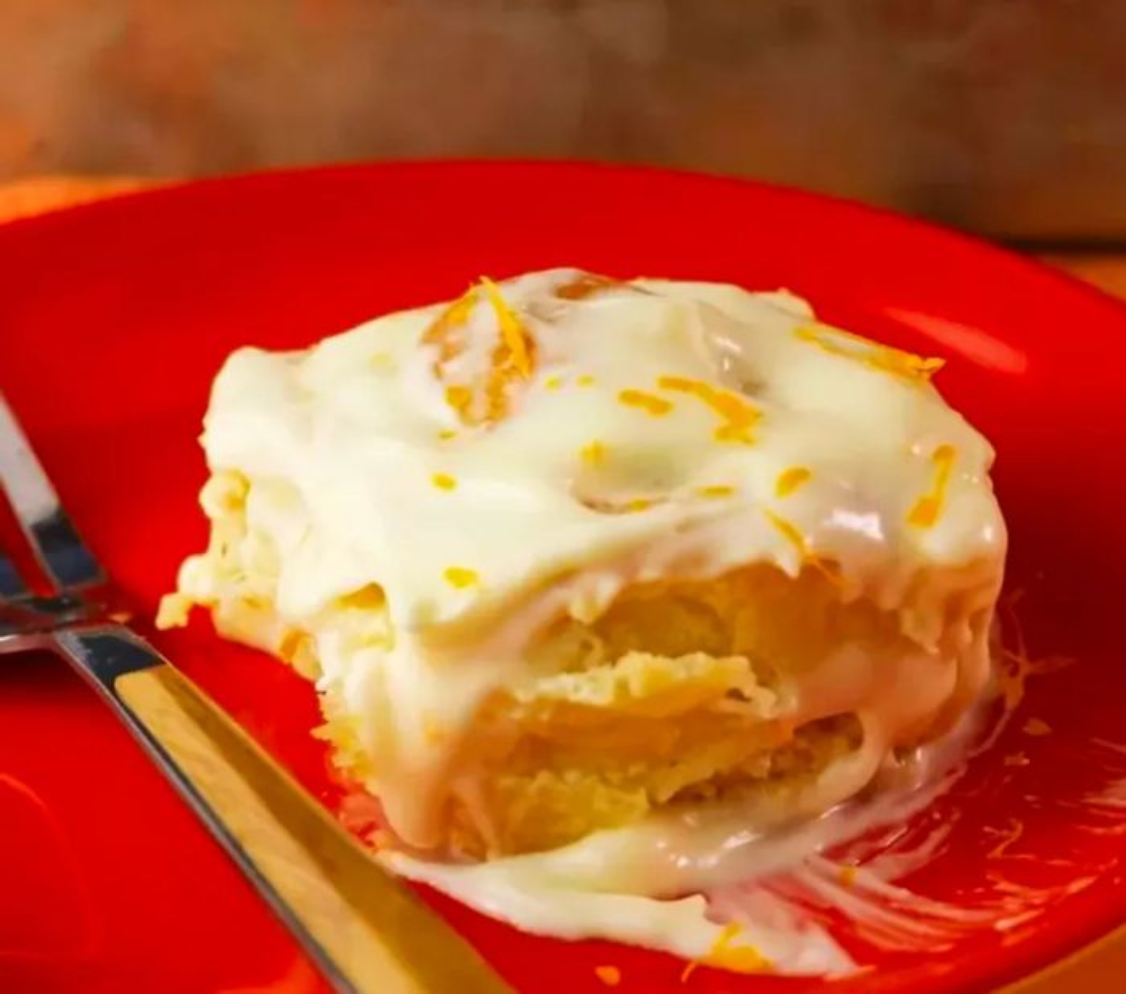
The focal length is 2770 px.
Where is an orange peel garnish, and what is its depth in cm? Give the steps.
Pixel: (871, 353)
Edge pixels: (795, 328), (936, 372)
Size in pixels = √((936 − 795)² + (372 − 328)²) = 148 px
Real size ≈ 1.8 cm
Distance = focal length × real size ÷ size in pixels = 2770 × 1.8 ÷ 148 = 33.7 cm
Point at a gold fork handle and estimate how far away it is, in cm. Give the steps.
Pixel: (280, 832)
Edge pixels: (81, 632), (451, 993)
Size in pixels = √((451 − 81)² + (993 − 632)²) = 517 px
Real size ≈ 5.2 cm
Distance = focal length × real size ÷ size in pixels = 2770 × 5.2 ÷ 517 = 27.9 cm
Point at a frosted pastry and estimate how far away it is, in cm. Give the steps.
Pixel: (605, 579)
Edge pixels: (187, 560), (991, 612)
Size in pixels = √((991 − 187)² + (612 − 560)²) = 806 px
Real size ≈ 8.8 cm
Distance = focal length × real size ÷ size in pixels = 2770 × 8.8 ÷ 806 = 30.2 cm
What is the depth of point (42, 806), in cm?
31.2
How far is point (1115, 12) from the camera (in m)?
0.434
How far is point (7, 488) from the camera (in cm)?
36.5
